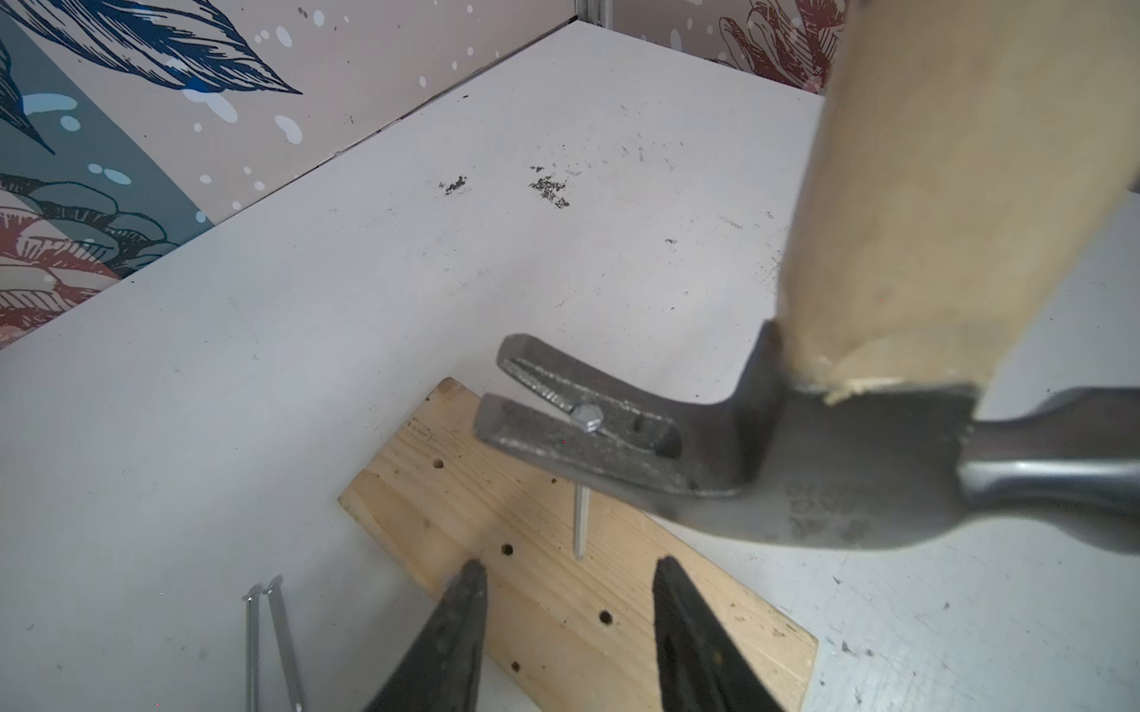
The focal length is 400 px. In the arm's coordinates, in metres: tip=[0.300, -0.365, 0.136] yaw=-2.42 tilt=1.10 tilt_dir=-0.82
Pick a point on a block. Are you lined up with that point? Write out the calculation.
Block: pixel (556, 629)
Spot straight below the gripper: (580, 609)
Error right in the picture ≈ -0.010 m
Error up in the picture ≈ -0.007 m
Picture right, in the arm's axes = (cos(yaw), sin(yaw)) = (cos(-2.42), sin(-2.42)) = (-0.751, -0.661)
Picture up, in the arm's axes = (-sin(yaw), cos(yaw)) = (0.661, -0.751)
Move = error right × picture right + error up × picture up = -0.010 × (-0.751, -0.661) + (-0.007) × (0.661, -0.751) = (0.003, 0.012) m
Goal = tip + move = (0.300, -0.365) + (0.003, 0.012) = (0.303, -0.353) m
Distance to move = √(0.003² + 0.012²) = 0.012 m
Lined up (within 0.02 m)? 0.012 < 0.02, so yes
